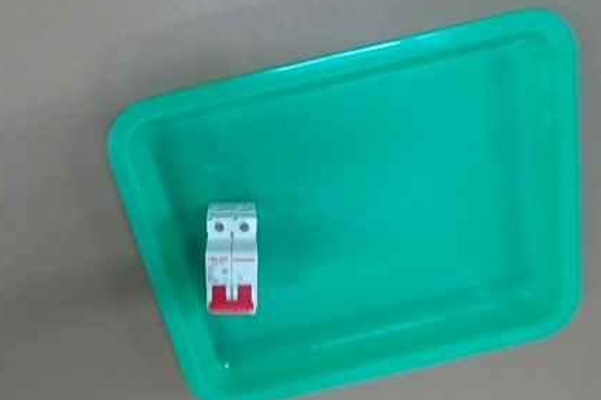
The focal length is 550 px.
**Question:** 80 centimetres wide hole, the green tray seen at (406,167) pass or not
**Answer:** yep

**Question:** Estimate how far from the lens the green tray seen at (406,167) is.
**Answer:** It's roughly 42.6 centimetres from the lens.

